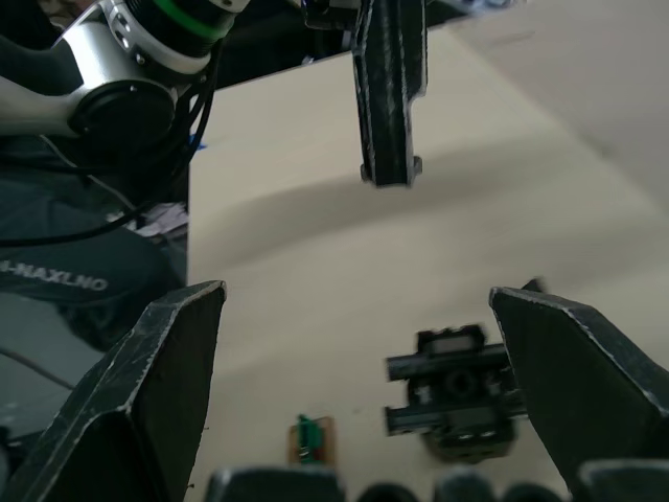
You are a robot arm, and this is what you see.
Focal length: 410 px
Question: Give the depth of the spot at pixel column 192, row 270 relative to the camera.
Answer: roughly 37.4 cm

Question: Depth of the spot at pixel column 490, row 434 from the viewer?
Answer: roughly 19.0 cm

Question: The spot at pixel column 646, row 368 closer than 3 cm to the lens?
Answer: no

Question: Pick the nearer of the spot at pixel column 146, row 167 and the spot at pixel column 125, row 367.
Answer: the spot at pixel column 125, row 367

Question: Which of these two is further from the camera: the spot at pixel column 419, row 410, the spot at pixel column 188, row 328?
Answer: the spot at pixel column 419, row 410

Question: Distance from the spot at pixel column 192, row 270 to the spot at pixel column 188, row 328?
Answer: roughly 31.4 cm

